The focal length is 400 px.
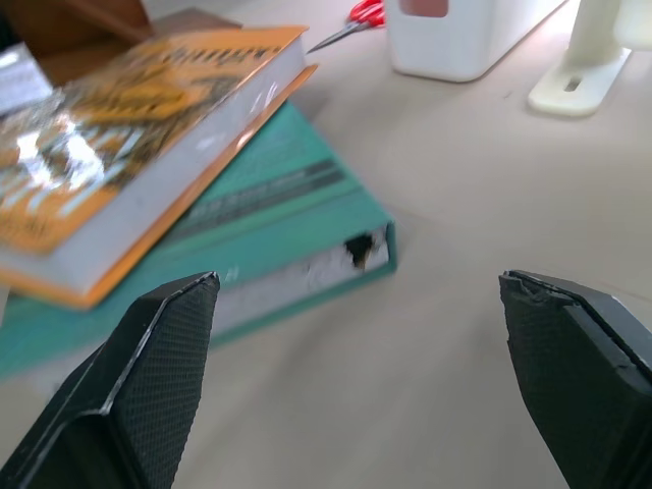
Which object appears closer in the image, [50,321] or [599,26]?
[50,321]

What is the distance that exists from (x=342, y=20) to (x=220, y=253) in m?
0.343

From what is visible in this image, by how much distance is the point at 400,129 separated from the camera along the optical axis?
24.3 cm

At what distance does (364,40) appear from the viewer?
1.189 ft

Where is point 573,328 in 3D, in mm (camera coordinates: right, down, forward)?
(43, 14, 68)

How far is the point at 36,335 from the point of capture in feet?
0.487

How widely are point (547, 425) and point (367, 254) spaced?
0.098 m

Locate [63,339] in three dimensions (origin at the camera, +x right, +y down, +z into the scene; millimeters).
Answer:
(-96, 35, 146)

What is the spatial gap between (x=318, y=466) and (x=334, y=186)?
0.112 meters

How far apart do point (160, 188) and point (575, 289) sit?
16.0 centimetres

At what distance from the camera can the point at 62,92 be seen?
0.263 metres

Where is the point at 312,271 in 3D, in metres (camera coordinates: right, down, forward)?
(-0.004, 0.011, 0.163)

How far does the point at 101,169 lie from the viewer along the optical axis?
0.170 meters

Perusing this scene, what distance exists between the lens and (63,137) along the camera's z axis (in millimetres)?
204

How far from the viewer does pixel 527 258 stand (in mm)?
157

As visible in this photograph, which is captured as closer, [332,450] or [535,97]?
[332,450]

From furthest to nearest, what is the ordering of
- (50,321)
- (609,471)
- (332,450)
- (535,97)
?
1. (535,97)
2. (50,321)
3. (332,450)
4. (609,471)

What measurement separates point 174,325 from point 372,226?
0.100m

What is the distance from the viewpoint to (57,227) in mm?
144

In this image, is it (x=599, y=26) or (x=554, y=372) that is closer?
(x=554, y=372)

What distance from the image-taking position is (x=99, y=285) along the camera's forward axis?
0.156m

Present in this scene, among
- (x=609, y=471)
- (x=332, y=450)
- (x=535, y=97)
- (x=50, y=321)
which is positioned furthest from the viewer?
(x=535, y=97)

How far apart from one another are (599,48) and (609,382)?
0.884ft
